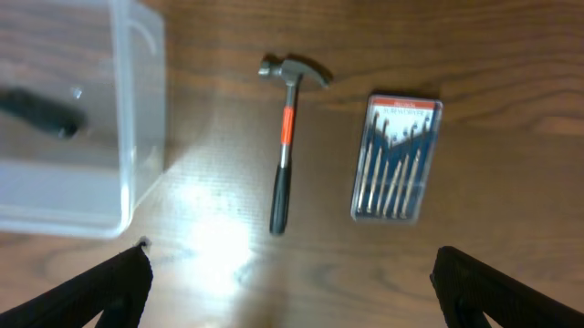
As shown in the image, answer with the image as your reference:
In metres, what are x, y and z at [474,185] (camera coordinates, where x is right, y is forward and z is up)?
(0.203, 0.322, -0.025)

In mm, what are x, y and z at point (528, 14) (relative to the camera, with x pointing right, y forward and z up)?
(220, 270, 137)

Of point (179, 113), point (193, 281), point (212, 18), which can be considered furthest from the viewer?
point (193, 281)

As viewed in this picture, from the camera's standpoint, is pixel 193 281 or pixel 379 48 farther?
pixel 193 281

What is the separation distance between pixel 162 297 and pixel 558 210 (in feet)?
1.566

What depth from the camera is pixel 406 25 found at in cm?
27.2

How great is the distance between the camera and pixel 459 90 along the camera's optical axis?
29.1cm

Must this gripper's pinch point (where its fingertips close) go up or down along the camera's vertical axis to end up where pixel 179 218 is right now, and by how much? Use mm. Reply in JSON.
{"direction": "down", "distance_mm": 28}

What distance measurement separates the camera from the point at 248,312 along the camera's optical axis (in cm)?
37.3

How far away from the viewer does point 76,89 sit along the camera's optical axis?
0.945 ft

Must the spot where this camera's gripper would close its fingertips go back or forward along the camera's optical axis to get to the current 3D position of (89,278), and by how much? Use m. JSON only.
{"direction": "back", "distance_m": 0.024}

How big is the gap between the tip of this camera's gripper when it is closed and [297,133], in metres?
0.218

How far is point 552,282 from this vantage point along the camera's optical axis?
0.361 meters

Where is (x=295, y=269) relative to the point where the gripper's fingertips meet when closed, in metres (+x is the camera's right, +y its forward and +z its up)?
(0.007, 0.259, -0.093)

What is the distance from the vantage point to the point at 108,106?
29.3 cm

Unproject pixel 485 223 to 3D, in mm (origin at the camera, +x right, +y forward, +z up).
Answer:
(225, 336, -70)

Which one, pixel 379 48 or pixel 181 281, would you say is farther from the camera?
pixel 181 281

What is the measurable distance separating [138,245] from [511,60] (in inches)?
17.33

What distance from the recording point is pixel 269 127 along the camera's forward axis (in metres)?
0.301

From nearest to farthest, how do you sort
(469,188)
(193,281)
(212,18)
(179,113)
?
(212,18) < (179,113) < (469,188) < (193,281)

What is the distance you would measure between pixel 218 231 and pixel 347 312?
0.194 metres

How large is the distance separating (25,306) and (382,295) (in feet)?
1.233

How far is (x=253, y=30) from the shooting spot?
27.3cm

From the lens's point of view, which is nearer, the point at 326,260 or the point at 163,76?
the point at 163,76

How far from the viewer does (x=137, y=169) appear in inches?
8.85

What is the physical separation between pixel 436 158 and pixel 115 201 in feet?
1.154

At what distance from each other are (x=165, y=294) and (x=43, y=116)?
24.0cm
